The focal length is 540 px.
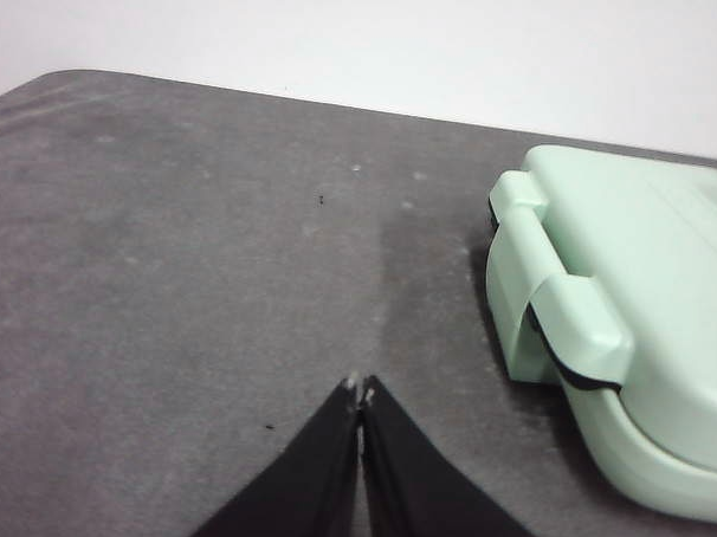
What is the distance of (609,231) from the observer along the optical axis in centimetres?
28.1

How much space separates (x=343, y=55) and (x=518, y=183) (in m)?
0.401

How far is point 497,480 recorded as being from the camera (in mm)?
249

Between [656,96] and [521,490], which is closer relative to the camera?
[521,490]

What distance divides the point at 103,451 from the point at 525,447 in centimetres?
19.6

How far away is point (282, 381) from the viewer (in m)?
0.280

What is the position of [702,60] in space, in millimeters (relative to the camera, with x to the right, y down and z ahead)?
(420, -254, 656)

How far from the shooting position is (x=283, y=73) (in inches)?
26.65

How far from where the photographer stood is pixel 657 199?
32.6 cm

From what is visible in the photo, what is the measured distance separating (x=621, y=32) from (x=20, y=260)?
666 millimetres

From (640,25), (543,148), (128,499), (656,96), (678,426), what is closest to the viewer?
(678,426)

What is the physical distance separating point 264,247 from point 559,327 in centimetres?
21.8

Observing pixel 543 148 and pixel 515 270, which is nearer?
pixel 515 270

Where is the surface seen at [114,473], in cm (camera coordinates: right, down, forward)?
(-10.1, 8.5, 22.5)

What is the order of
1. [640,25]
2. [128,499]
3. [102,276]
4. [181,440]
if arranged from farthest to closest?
[640,25] > [102,276] > [181,440] > [128,499]

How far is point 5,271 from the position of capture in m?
0.323

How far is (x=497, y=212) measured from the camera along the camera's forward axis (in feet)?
1.122

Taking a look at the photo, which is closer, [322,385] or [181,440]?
[181,440]

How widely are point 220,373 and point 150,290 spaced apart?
84 mm

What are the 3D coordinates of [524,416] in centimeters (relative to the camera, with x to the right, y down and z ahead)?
(8.7, 7.8, 28.4)

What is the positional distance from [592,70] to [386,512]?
704 millimetres

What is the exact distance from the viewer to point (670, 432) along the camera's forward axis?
19.9 centimetres

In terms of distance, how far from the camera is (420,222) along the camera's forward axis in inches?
17.74
